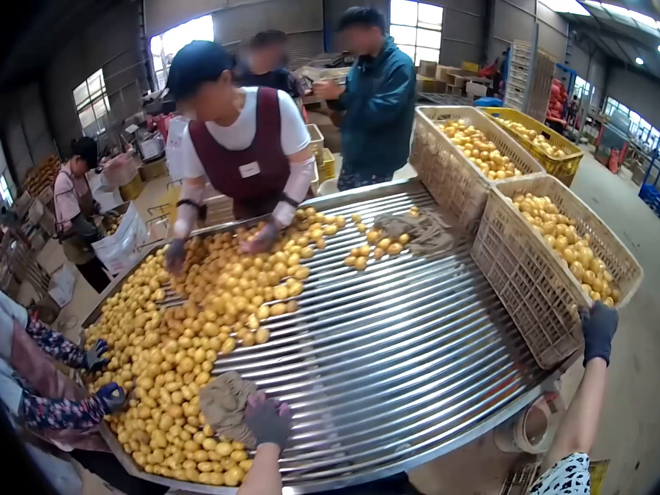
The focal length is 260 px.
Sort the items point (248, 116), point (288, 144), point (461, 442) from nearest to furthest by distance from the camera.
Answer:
point (461, 442), point (248, 116), point (288, 144)

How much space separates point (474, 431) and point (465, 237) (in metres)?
0.671

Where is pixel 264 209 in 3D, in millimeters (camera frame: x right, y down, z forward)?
(-258, -148, 973)

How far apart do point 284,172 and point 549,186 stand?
97.0 cm

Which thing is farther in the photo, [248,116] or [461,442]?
[248,116]

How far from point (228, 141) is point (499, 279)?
0.967 m

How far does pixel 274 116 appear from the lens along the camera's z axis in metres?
0.713

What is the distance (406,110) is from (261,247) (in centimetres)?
92.6

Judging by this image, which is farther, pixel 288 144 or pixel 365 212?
pixel 365 212

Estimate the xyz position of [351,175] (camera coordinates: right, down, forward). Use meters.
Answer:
(0.132, -0.453, 1.548)

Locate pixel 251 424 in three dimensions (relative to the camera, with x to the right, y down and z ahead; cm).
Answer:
(-20.5, 43.6, 49.4)

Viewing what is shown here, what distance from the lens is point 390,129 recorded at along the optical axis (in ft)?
3.901

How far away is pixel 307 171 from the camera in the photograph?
0.853 meters

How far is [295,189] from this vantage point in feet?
2.808

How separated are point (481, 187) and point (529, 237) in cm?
26.0

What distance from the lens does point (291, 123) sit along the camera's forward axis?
2.431 feet

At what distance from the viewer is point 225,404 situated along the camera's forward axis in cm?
50.5

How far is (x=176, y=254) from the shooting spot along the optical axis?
0.846m

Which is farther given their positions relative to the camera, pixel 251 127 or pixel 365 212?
pixel 365 212

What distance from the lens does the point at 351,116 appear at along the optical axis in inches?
44.09

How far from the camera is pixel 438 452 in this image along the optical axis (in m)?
0.395

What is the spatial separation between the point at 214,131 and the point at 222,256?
0.461 m

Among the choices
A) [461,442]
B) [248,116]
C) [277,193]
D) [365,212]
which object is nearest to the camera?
[461,442]
